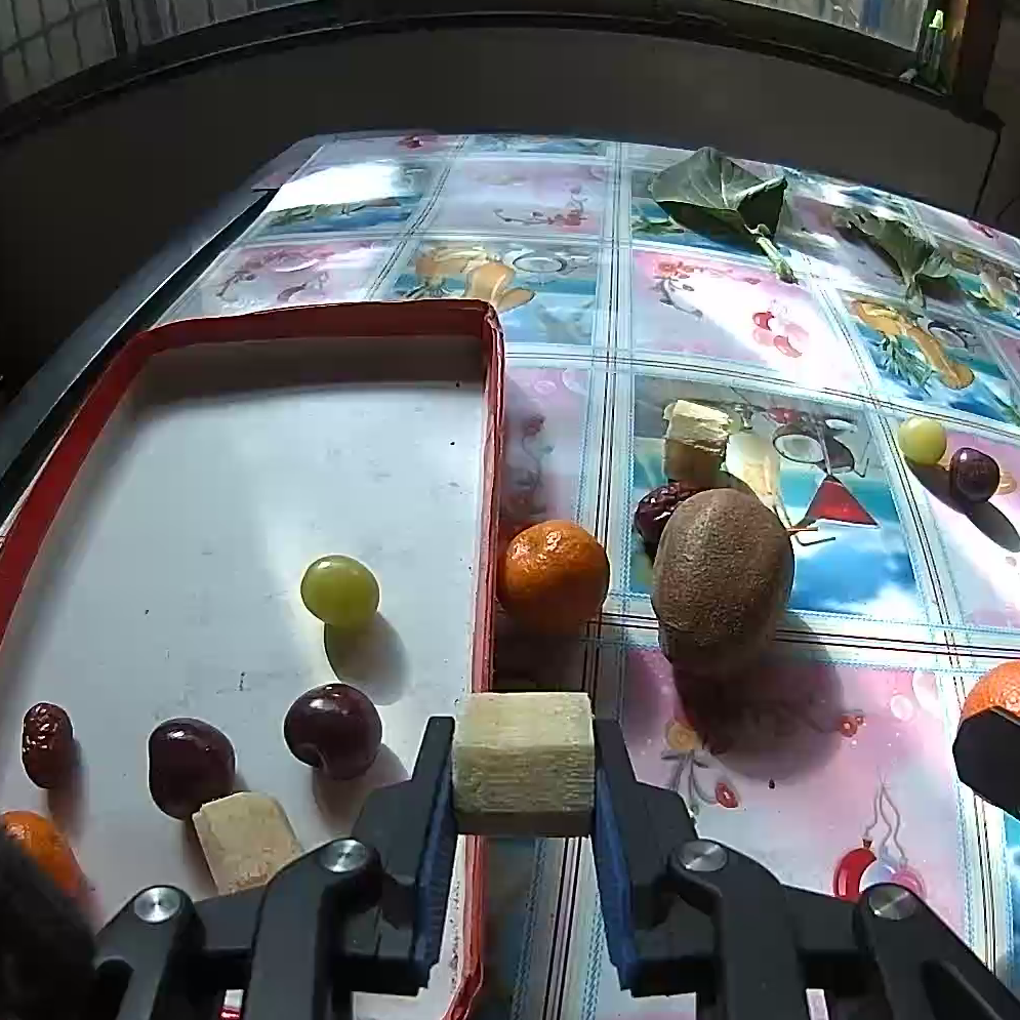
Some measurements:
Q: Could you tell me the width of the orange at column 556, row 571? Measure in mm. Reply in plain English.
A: The orange at column 556, row 571 has a width of 32 mm.
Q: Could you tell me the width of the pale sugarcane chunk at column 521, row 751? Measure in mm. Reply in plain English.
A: The pale sugarcane chunk at column 521, row 751 has a width of 24 mm.
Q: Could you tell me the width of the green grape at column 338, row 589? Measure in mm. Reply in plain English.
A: The green grape at column 338, row 589 has a width of 25 mm.
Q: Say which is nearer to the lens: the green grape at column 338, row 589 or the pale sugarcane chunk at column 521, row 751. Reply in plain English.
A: From the camera's viewpoint, the closer of the green grape at column 338, row 589 and the pale sugarcane chunk at column 521, row 751 is the pale sugarcane chunk.
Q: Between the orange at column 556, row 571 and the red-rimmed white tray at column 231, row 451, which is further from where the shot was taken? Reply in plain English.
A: Comparing the red-rimmed white tray at column 231, row 451 with the orange at column 556, row 571, the object at greater depth is the red-rimmed white tray.
